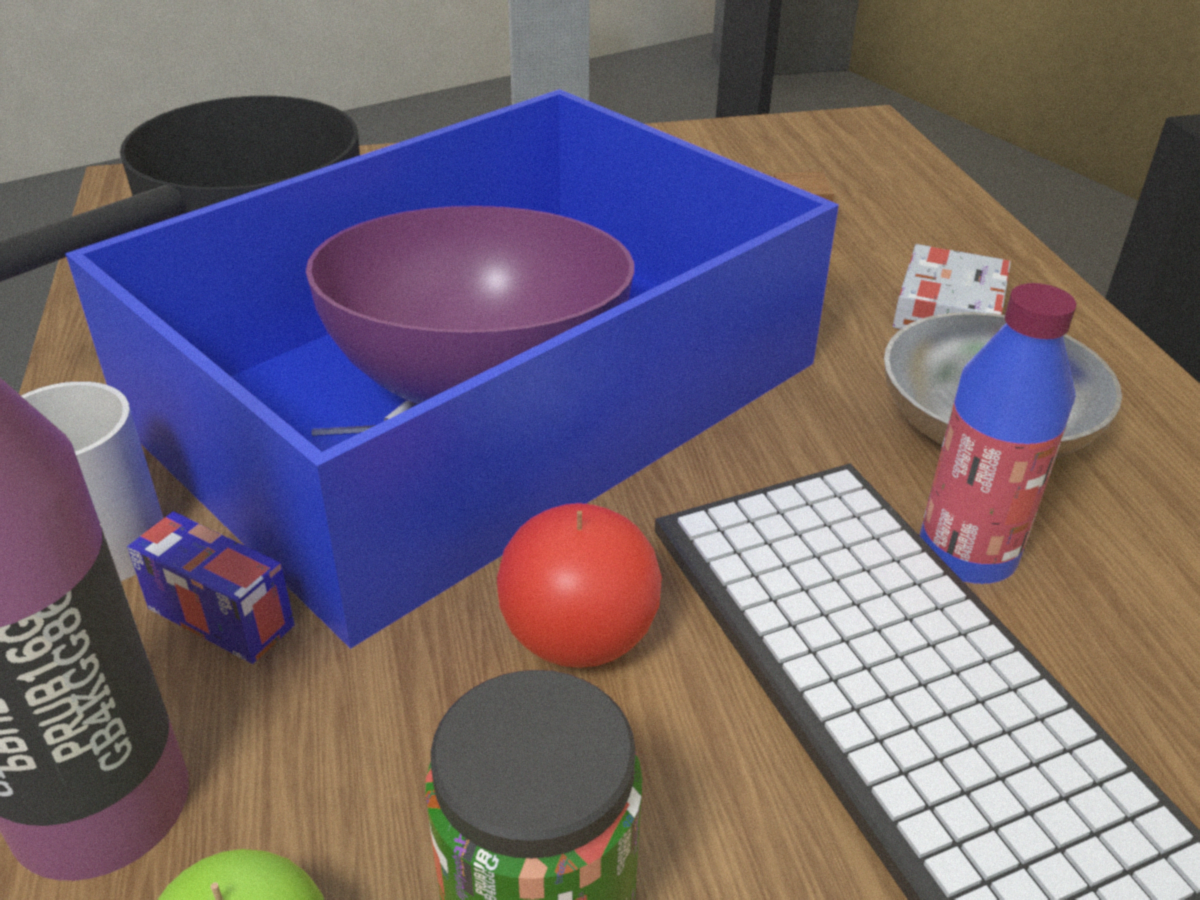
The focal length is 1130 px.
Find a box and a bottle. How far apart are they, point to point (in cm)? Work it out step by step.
Box: at (212, 586), depth: about 54.0 cm
Bottle: at (1003, 438), depth: about 55.4 cm
Gap in the image plane: about 39.1 cm
Depth gap = 55.4 - 54.0 = 1.4 cm
Straight-line distance = sqrt(gap in the image plane^2 + depth gap^2) = sqrt(39.1^2 + 1.4^2) = 39.1 cm
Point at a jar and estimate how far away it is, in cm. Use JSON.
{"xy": [534, 792], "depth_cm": 38.8}
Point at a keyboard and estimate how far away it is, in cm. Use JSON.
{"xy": [926, 704], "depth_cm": 52.7}
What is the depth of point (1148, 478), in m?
0.69
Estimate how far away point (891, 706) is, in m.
0.53
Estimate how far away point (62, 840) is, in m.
0.45
